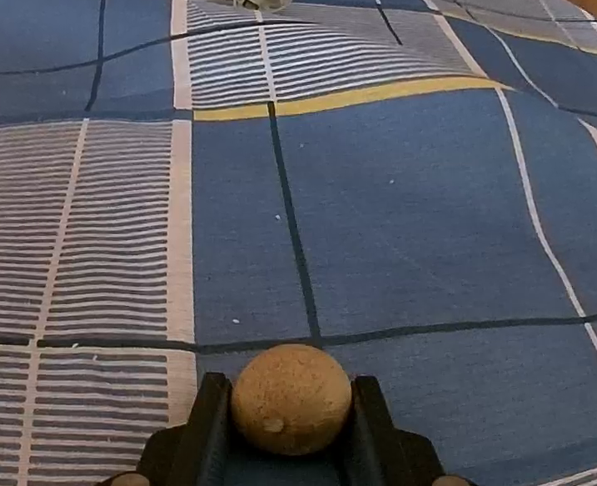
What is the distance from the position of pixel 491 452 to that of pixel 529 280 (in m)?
0.069

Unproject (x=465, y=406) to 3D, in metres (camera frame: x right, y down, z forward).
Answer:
(0.046, 0.044, 0.129)

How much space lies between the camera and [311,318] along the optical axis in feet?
0.472

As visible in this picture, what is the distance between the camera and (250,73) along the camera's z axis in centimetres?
21.5

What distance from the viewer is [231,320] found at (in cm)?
14.0

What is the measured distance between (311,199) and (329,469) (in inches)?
3.76

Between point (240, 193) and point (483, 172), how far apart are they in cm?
9.5

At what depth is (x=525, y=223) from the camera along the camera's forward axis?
0.185 m

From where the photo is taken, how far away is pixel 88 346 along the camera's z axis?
0.127 m

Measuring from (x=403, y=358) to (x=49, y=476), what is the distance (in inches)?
3.84

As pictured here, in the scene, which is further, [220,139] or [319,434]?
[220,139]

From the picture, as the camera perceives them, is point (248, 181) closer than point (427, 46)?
Yes

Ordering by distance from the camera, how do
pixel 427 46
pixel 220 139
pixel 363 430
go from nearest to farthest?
pixel 363 430
pixel 220 139
pixel 427 46

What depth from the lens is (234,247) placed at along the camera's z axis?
0.159 m

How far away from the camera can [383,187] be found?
7.39 inches

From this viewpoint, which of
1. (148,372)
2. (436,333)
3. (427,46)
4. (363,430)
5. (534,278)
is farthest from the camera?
(427,46)

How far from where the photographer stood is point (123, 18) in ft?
0.752

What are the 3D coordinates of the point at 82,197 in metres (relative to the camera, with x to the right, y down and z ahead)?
(-0.075, -0.016, 0.165)

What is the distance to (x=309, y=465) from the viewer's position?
113 mm

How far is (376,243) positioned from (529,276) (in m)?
0.057

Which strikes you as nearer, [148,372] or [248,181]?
[148,372]

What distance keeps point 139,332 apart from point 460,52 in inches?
10.04

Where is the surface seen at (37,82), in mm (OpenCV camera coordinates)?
(-124, -78, 214)
